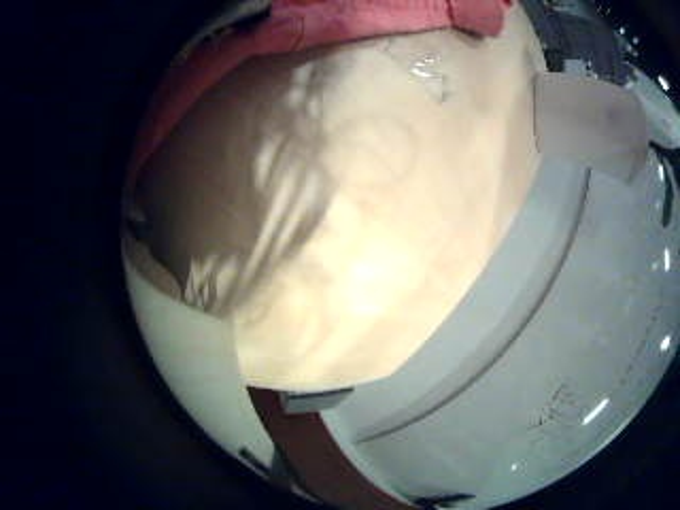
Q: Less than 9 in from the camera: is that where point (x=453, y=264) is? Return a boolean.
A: true
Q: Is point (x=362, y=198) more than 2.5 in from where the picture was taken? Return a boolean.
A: true
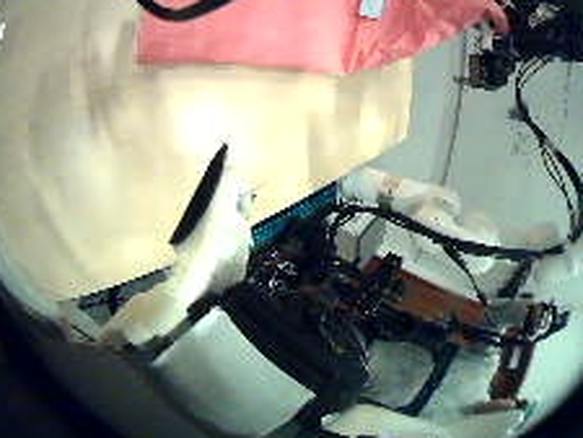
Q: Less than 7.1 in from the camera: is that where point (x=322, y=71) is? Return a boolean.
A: false
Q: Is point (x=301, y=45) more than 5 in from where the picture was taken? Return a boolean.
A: true
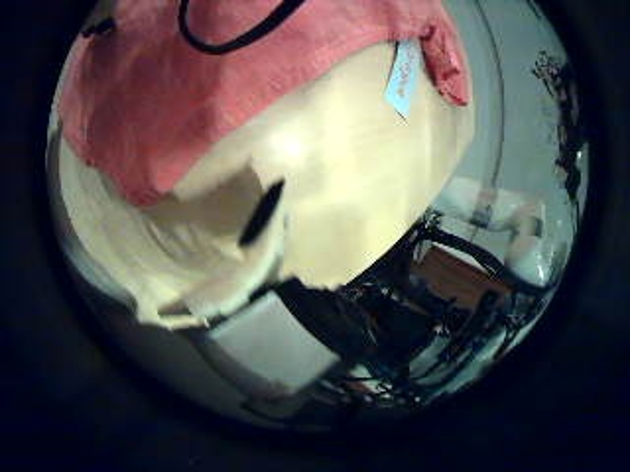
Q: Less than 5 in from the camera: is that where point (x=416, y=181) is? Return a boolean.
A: false
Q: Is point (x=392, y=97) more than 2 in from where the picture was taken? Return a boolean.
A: true
